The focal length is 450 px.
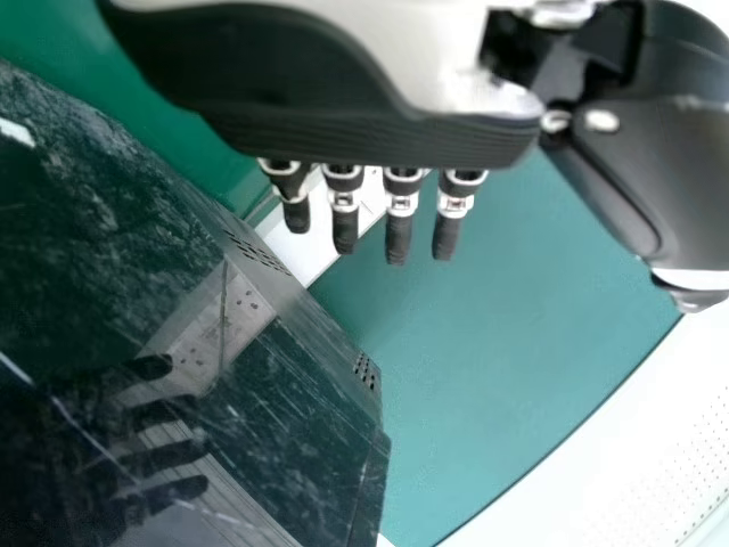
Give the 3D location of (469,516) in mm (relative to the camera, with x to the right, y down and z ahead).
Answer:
(186, 496, 761)

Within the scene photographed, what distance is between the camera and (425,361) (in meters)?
0.765

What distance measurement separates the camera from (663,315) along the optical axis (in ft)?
2.315

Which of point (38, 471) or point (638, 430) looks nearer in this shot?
point (38, 471)

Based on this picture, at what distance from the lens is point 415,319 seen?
754mm

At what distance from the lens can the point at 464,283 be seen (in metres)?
0.748

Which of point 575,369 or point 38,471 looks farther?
point 575,369

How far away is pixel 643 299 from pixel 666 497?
1.407 ft

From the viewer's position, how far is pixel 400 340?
763mm

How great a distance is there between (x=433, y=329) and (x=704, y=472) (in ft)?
2.164

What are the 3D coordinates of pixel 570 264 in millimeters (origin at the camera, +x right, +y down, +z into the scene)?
(344, 6, 732)

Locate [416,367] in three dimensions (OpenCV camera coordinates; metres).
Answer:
(0.075, 0.187, 0.767)

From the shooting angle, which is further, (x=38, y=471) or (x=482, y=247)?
(x=482, y=247)

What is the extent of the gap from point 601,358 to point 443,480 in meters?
0.371

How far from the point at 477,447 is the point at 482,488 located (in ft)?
0.298

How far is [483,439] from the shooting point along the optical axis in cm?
75.7

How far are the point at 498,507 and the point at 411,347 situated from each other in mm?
371

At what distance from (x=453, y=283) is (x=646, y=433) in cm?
48.8

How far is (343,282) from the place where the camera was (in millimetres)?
768

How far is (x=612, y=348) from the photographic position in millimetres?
725

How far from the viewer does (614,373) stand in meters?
0.725
